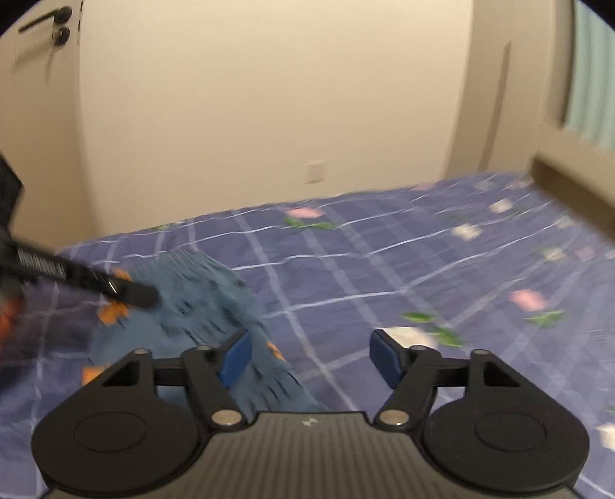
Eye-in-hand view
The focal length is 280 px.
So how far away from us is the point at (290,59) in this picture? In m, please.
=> 0.907 m
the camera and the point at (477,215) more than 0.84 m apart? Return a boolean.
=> False
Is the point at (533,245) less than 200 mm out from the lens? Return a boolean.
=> False
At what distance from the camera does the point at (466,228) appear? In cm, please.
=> 42.6 cm
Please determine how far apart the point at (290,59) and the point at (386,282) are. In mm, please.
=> 1046 mm
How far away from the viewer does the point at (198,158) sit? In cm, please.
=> 99.8 cm
